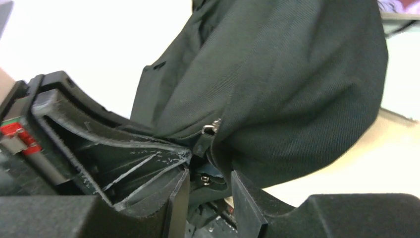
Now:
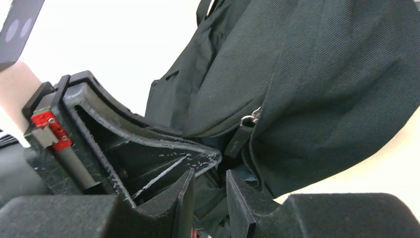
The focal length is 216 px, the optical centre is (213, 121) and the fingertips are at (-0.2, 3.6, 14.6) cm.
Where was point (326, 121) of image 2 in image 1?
[284, 133]
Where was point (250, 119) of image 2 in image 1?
[211, 128]
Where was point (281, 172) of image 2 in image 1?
[247, 172]
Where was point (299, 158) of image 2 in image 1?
[262, 163]
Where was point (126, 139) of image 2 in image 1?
[95, 142]
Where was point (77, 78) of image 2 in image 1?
[49, 81]
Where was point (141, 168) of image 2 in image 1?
[112, 164]
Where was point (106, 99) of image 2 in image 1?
[78, 101]
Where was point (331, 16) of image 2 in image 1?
[294, 38]
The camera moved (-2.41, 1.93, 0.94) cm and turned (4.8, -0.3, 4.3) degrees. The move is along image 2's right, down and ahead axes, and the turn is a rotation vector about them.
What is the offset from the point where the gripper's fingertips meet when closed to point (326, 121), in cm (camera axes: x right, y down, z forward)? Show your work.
In image 1: (284, 133)
Lens distortion: small
Corrected for the turn = (284, 133) rotated by (-4.8, 0.3, -4.3) degrees = (287, 146)
Parallax in x = 287 - 326 = -39 px
Pixels from centre = 287 - 213 = 74 px
Depth = (focal length * move right - pixels from centre * move ahead) / parallax = (216 * (-2.41) - 74 * 0.94) / (-39) = (-520.56 - 69.56) / (-39) = -590.12 / (-39) = 15.1 cm
Right of the camera = (x - centre x) * depth / focal length = (326 - 213) * 15.1 / 216 = 7.9 cm
Down from the camera = (y - centre y) * depth / focal length = (121 - 121) * 15.1 / 216 = 0.0 cm
From the fingertips = (right, down, depth) - fingertips = (7.9, 0.0, 15.1) - (-0.2, 3.6, 14.6) = (8.1, -3.6, 0.5) cm
Is that point where the fingertips would close? no
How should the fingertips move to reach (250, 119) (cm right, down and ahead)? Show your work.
In image 1: (211, 128)
Lens distortion: small
Corrected for the turn = (211, 128) rotated by (-4.8, 0.3, -4.3) degrees = (213, 146)
Parallax in x = 213 - 250 = -37 px
Pixels from centre = 213 - 213 = 0 px
Depth = (focal length * move right - pixels from centre * move ahead) / parallax = (216 * (-2.41) - 0 * 0.94) / (-37) = (-520.56 - 0) / (-37) = -520.56 / (-37) = 14.1 cm
Right of the camera = (x - centre x) * depth / focal length = (250 - 213) * 14.1 / 216 = 2.4 cm
Down from the camera = (y - centre y) * depth / focal length = (119 - 121) * 14.1 / 216 = -0.1 cm
From the fingertips = (right, down, depth) - fingertips = (2.4, -0.1, 14.1) - (-0.2, 3.6, 14.6) = (2.6, -3.7, -0.5) cm
Is that point where the fingertips would close? no
